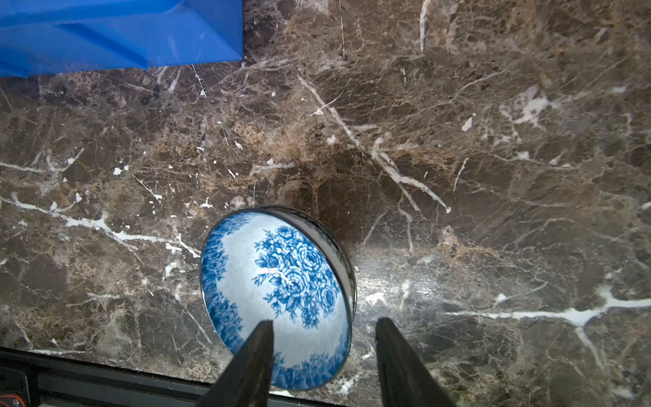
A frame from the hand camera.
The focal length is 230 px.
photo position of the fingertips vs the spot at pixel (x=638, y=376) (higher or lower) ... higher
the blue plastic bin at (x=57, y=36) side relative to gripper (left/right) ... left
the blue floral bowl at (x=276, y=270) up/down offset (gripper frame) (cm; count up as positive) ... -5.2
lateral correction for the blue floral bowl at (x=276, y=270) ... left
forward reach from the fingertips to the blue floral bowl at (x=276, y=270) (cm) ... 9.0
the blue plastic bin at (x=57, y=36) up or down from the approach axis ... up
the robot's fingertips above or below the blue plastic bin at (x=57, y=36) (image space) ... below
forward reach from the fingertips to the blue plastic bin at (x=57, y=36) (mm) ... 145
